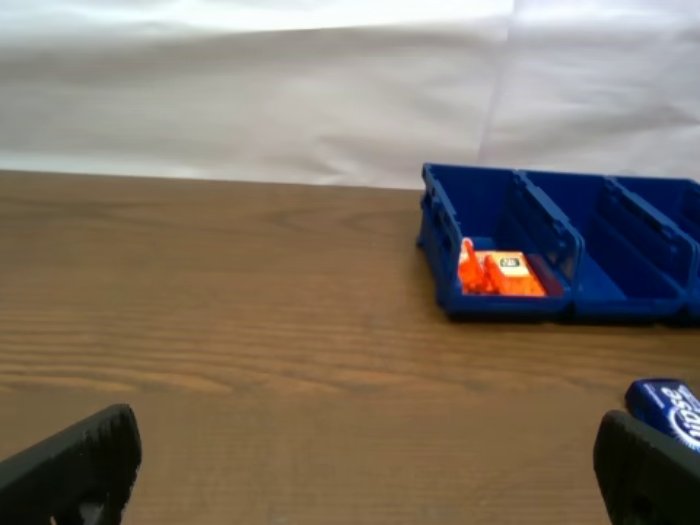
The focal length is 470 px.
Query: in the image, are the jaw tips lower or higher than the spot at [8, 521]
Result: higher
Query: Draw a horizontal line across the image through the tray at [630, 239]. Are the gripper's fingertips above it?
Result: no
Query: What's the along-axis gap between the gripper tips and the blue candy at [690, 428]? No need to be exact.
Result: 0.15 metres
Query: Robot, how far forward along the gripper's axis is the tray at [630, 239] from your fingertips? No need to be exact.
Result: 0.35 metres
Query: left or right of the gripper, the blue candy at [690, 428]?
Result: right
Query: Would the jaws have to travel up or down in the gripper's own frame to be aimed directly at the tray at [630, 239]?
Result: down
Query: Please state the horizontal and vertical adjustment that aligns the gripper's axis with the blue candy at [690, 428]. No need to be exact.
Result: right 0.19 metres, then down 0.14 metres
